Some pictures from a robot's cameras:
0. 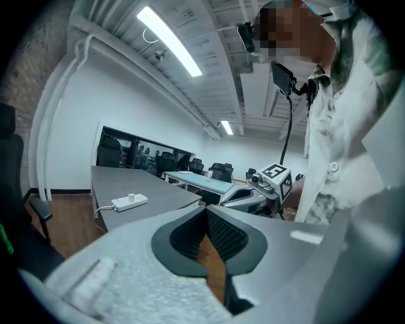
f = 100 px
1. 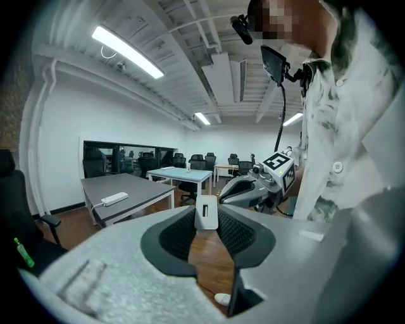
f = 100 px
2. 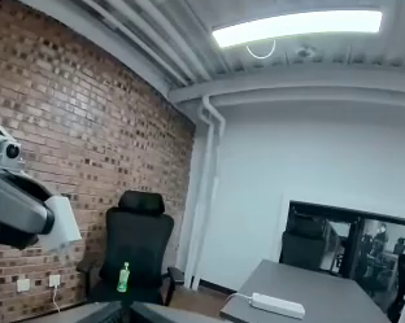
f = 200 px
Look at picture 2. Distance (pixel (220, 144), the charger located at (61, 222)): 2.57m
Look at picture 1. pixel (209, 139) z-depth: 4.34m
